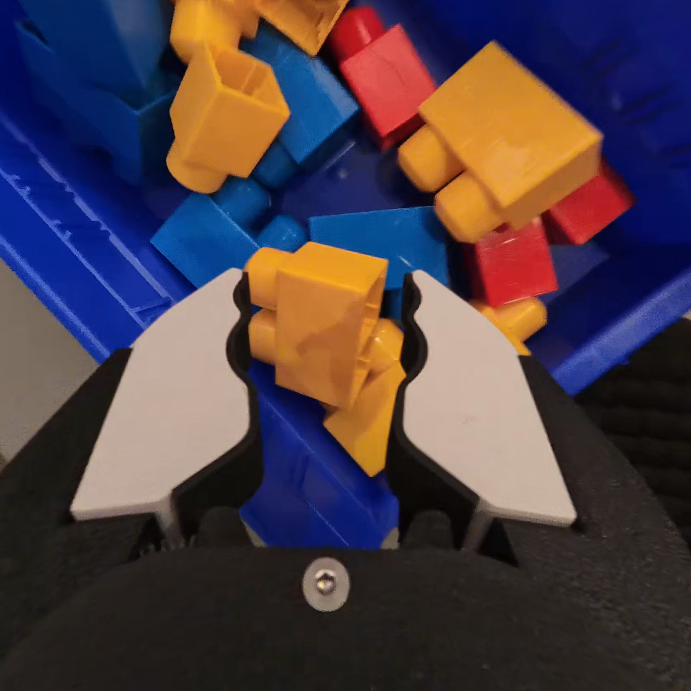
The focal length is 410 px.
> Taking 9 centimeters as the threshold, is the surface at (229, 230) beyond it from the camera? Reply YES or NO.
YES.
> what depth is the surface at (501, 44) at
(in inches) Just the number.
6.8
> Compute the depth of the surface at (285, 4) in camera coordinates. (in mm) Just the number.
163
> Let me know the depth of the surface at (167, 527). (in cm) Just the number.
6.6
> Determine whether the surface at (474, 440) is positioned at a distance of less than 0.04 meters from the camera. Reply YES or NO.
NO.
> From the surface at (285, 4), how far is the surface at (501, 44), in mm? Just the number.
99
